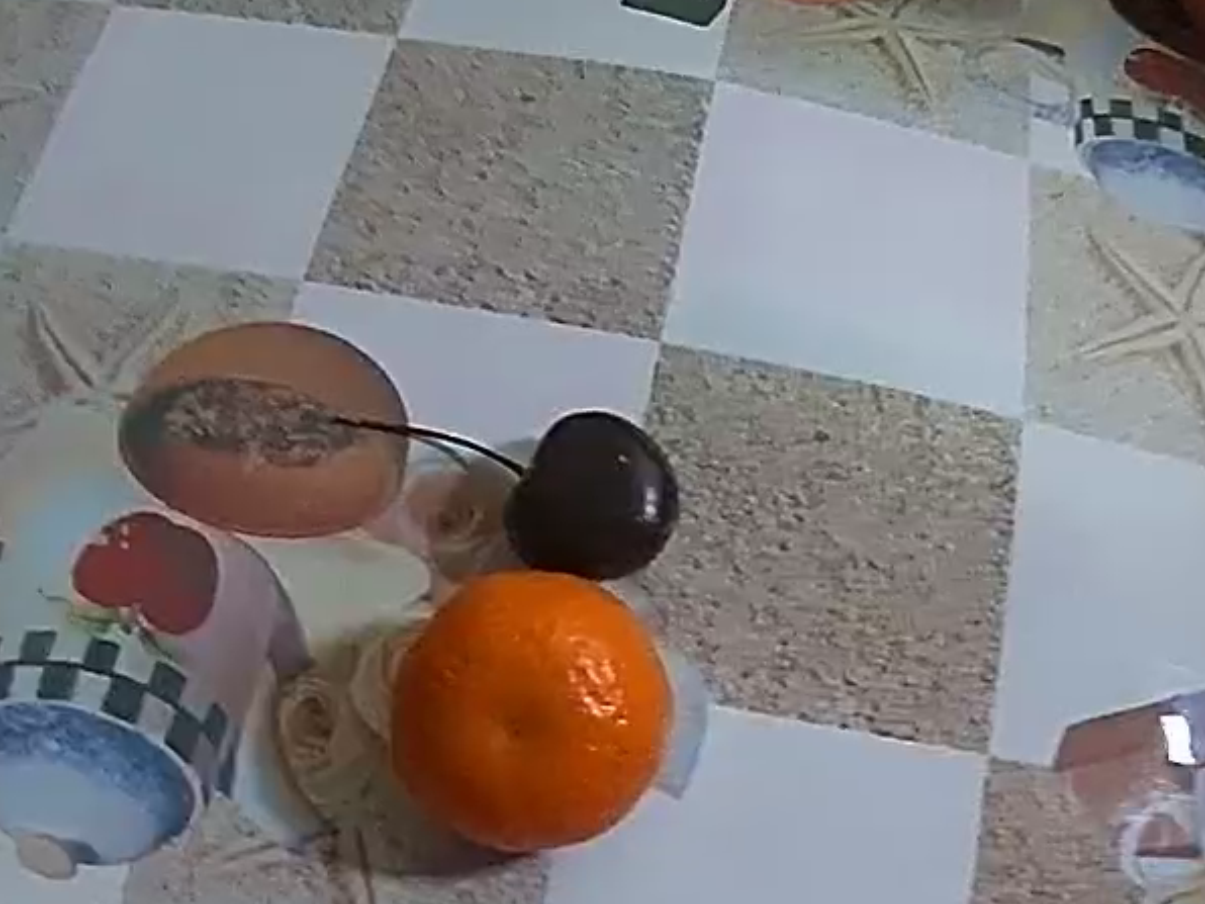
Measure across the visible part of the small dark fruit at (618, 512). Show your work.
Actual size: about 2.4 cm
Opposite edges: (528, 467), (667, 537)
Size in pixels = sqrt((667 - 528)^2 + (537 - 467)^2) = 156 px
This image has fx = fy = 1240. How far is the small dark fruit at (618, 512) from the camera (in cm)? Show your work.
Depth = focal length * actual size / size in pixels = 1240 * 2.4 / 156 = 19.1 cm
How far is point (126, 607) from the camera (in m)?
0.198
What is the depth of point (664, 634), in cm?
20.2
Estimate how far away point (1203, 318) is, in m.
0.230
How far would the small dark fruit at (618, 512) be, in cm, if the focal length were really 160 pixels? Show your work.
Depth = focal length * actual size / size in pixels = 160 * 2.4 / 156 = 2.5 cm
